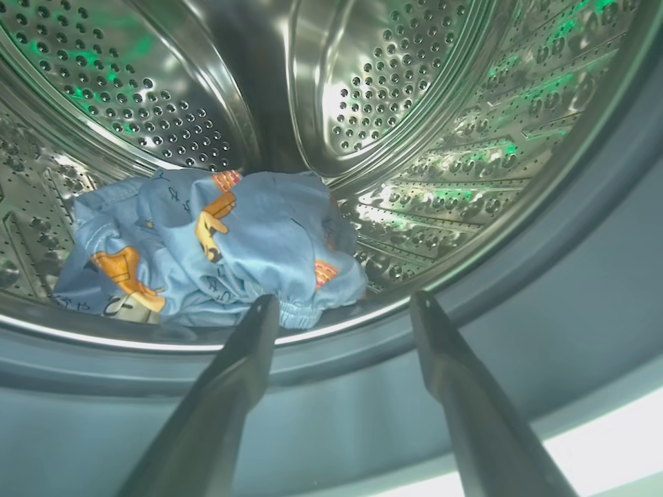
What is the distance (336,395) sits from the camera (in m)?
0.16

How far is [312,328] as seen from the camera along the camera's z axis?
0.629 ft

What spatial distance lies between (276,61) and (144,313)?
0.27 metres

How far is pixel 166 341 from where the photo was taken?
18.6 cm

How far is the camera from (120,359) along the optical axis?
180 mm

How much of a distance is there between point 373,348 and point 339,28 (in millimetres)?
307

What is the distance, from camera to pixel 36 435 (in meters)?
0.14

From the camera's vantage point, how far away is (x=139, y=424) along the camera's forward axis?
15.6 centimetres

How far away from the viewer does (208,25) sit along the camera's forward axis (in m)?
0.32

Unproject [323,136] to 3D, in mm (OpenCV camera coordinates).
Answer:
(-8, -128, 393)

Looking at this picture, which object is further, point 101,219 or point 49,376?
point 101,219

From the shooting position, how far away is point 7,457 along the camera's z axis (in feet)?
0.42

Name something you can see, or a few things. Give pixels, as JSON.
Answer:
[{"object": "grey-blue rubber ring", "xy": [637, 241]}, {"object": "steel drum", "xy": [395, 103]}]

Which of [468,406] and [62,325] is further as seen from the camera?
[62,325]

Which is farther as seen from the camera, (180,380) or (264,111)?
(264,111)

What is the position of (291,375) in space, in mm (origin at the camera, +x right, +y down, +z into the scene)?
(-21, 68, 177)

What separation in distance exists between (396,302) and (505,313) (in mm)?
62

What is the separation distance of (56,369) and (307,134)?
313mm
